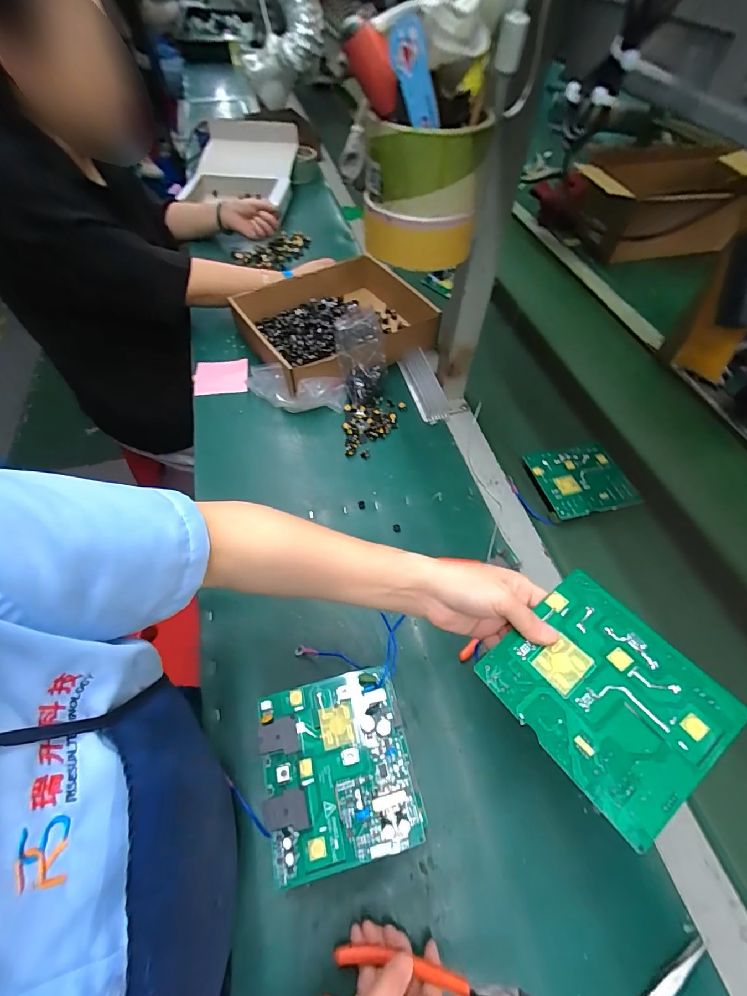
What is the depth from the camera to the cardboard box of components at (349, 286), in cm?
76.2
